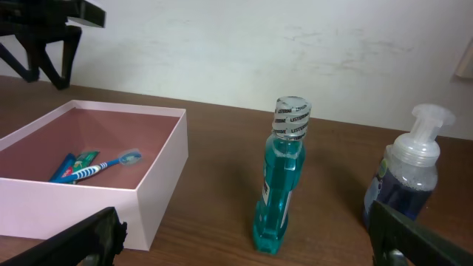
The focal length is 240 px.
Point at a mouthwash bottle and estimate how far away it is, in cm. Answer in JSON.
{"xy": [284, 150], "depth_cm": 21.2}
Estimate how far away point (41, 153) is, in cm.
32.8
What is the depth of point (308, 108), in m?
0.202
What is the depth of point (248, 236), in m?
0.295
